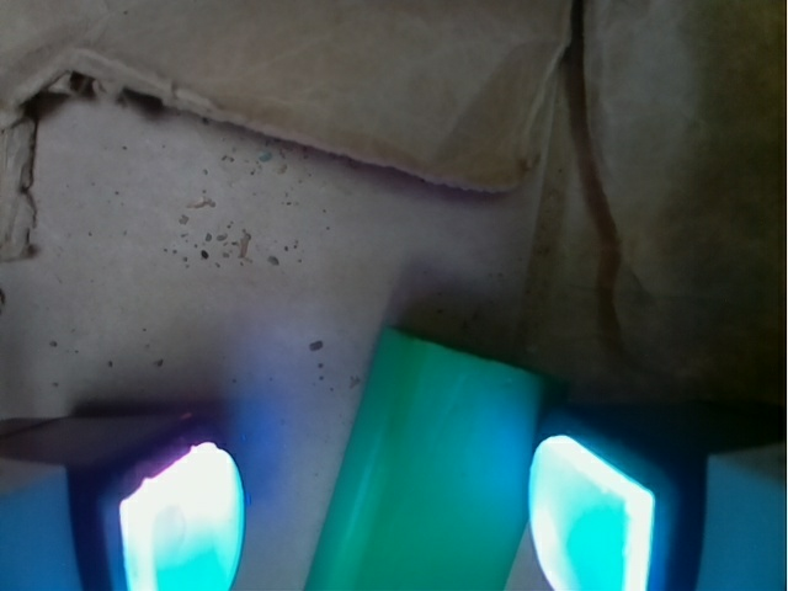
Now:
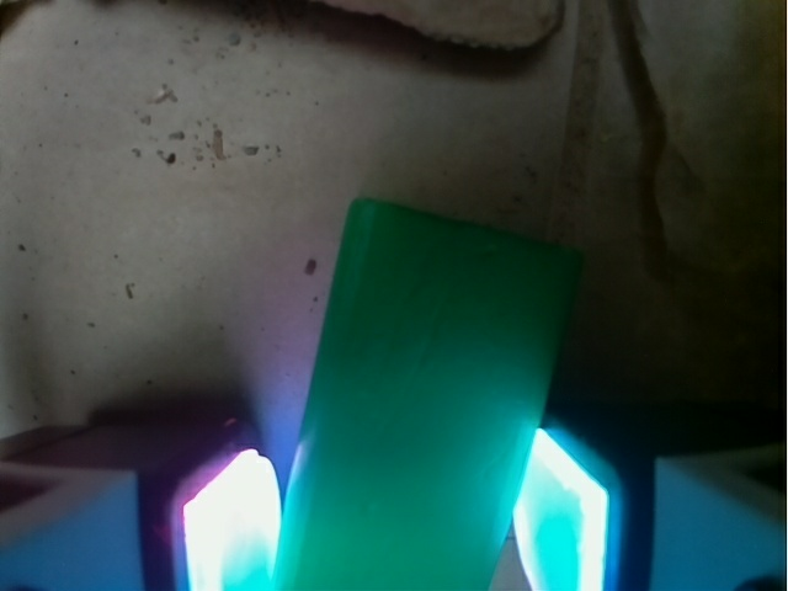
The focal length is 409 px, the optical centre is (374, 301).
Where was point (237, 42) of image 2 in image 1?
[266, 161]
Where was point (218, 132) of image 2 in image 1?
[247, 236]
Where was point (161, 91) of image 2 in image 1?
[201, 199]
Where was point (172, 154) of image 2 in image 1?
[205, 251]
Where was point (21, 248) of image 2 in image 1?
[58, 323]
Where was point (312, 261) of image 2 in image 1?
[318, 348]
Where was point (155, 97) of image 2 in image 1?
[195, 204]
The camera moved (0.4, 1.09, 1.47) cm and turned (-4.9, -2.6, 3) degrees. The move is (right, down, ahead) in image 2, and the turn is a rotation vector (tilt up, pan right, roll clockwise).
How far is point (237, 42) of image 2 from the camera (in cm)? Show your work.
Same point in image 1: (266, 161)
Lens distortion: too large to triangulate
Estimated depth ≈ 7.2 cm
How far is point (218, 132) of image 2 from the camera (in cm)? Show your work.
Same point in image 1: (247, 236)
Lens distortion: small
With the camera's turn undone = (247, 236) rotated by (4.9, 2.6, -3) degrees = (261, 207)
Parallax in y = 207 − 132 = 75 px
Pixels from centre = 207 − 301 = -94 px
Depth = (focal length × move down − pixels from centre × move ahead) / parallax = (409 × 1.09 − (-94) × 1.47) / 75 = (445.81 − (-138.18)) / 75 = 583.99 / 75 = 7.8 cm
